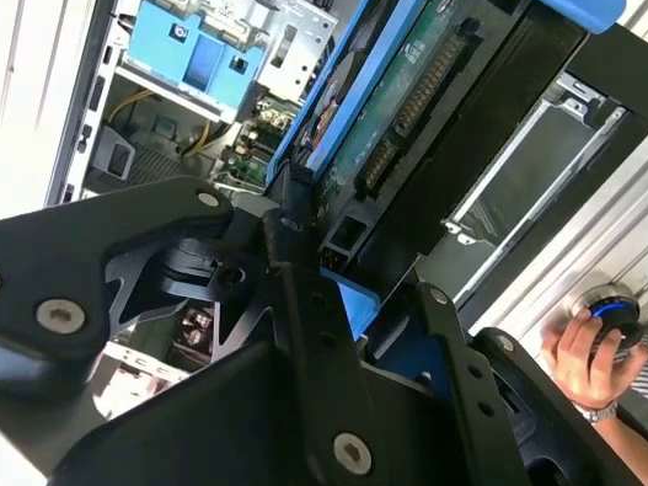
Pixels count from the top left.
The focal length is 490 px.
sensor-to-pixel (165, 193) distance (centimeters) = 10.5
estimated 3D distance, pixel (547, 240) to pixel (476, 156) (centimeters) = 29.3
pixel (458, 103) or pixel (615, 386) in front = pixel (458, 103)
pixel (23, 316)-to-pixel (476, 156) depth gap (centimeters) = 4.9
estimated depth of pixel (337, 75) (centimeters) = 18.2
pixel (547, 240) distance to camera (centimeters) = 37.4
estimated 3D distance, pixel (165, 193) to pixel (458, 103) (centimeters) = 6.8
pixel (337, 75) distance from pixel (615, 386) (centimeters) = 59.6
